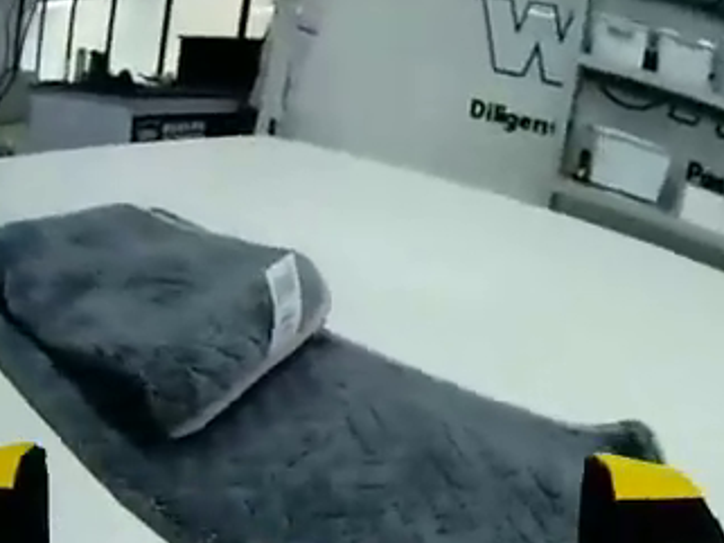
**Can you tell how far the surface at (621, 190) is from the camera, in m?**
2.005 m

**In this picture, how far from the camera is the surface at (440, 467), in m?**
0.217 m

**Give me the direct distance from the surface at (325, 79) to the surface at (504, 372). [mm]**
2751 mm

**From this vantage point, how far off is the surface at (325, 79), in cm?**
276.2 cm

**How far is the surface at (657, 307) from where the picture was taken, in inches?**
20.5 in

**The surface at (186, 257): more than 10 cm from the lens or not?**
yes

